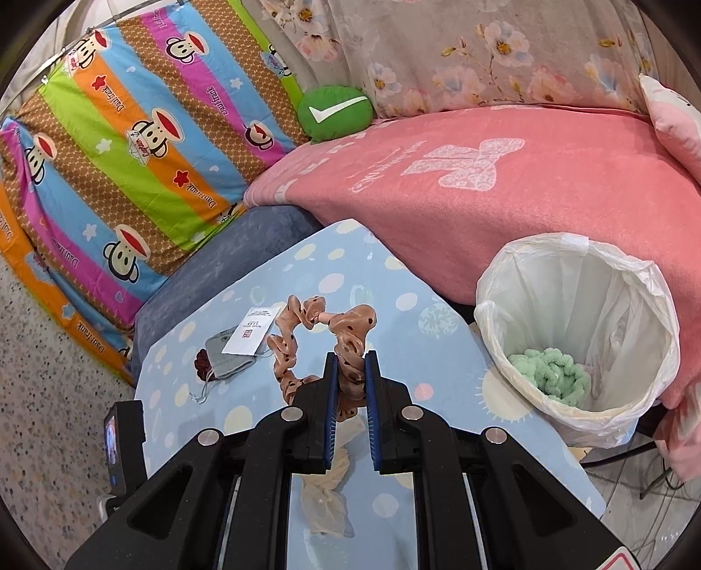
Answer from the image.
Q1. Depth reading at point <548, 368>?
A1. ~13.0 in

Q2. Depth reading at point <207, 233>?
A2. ~39.8 in

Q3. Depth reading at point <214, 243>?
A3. ~38.5 in

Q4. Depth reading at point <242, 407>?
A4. ~13.0 in

